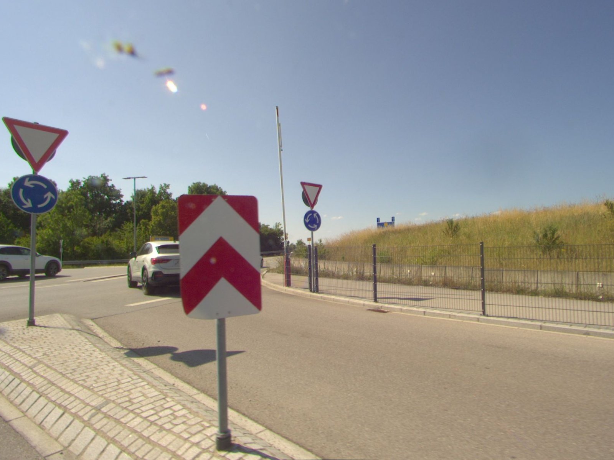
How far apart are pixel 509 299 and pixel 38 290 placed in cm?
1425

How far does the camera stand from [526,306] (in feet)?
27.5

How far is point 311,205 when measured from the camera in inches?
422

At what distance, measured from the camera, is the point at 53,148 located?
20.6 ft

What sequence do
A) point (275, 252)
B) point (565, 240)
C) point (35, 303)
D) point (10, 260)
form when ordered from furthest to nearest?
1. point (10, 260)
2. point (565, 240)
3. point (35, 303)
4. point (275, 252)

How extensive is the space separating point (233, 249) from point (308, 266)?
16.6 m

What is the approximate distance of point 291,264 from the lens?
248 centimetres

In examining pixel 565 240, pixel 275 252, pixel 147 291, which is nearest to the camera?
pixel 275 252

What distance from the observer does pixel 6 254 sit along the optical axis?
56.5 ft

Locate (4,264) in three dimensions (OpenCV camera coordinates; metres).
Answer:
(-12.78, 1.42, 16.71)

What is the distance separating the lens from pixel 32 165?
20.3 feet

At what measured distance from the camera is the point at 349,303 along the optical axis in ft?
29.3

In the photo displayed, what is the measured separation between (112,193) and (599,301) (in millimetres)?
69298

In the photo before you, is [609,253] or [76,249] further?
[76,249]

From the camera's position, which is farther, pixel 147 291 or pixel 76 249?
pixel 76 249

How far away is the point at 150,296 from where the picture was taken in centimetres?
1079

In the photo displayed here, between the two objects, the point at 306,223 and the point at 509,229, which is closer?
the point at 306,223

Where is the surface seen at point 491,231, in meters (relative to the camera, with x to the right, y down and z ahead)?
(8.80, 0.08, 17.44)

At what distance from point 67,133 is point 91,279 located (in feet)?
41.1

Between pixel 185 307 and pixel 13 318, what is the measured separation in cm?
313

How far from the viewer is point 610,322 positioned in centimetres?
655

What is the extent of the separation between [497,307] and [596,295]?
321cm

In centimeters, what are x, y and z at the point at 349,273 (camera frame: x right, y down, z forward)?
(195, 190, 1693)
